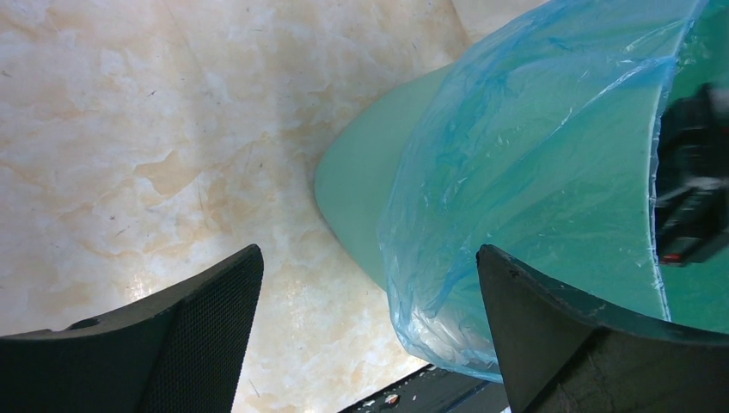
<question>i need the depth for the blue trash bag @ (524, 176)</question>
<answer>15cm.</answer>
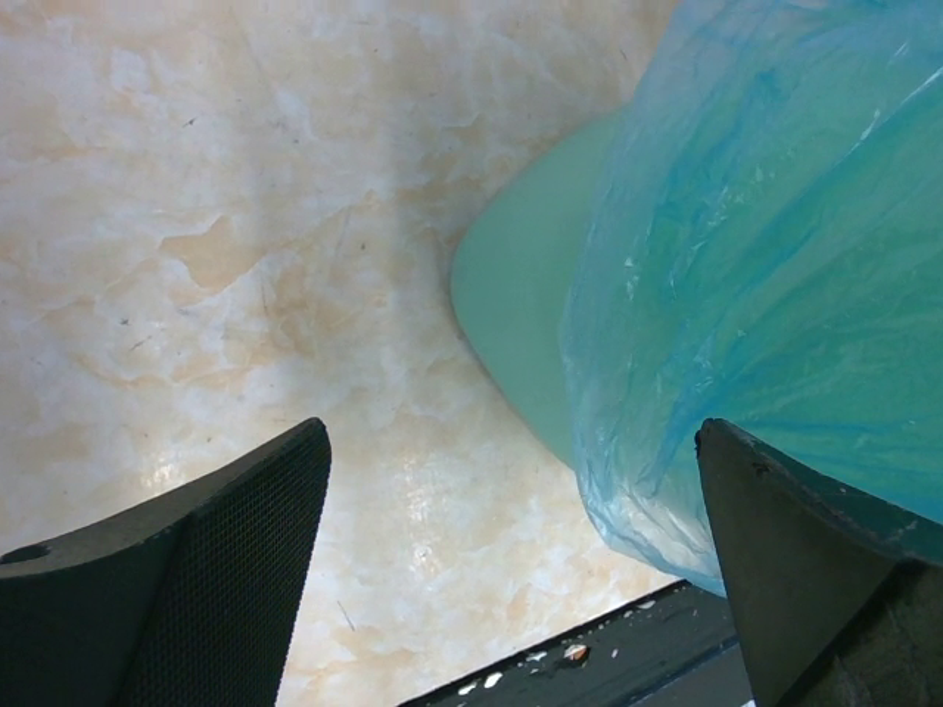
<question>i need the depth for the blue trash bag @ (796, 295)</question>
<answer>14cm.</answer>
